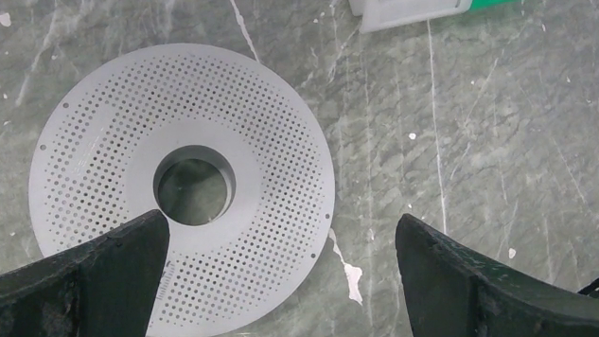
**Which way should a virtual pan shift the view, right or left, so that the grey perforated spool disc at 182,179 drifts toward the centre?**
Left.

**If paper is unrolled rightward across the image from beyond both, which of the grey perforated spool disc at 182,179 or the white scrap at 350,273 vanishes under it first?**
The grey perforated spool disc.

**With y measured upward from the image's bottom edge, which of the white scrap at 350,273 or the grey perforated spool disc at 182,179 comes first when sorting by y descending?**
The grey perforated spool disc.

